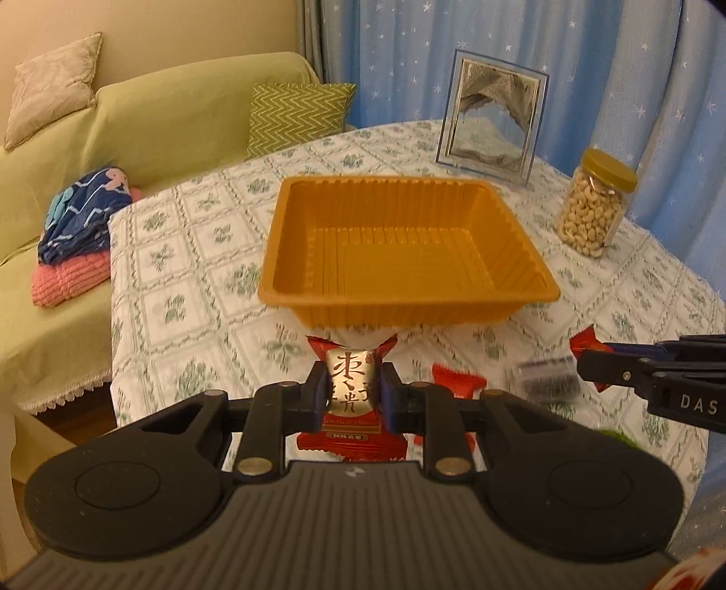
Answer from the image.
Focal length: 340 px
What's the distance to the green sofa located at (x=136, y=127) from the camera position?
Around 37.4 inches
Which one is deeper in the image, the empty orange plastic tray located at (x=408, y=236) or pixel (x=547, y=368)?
The empty orange plastic tray located at (x=408, y=236)
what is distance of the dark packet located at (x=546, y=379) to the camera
Around 10.2 inches
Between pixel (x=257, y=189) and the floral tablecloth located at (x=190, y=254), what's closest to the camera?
The floral tablecloth located at (x=190, y=254)
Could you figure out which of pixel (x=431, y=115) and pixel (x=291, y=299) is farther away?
Pixel (x=431, y=115)
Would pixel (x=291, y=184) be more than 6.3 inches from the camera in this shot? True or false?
True
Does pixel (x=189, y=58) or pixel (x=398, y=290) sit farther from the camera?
Pixel (x=189, y=58)
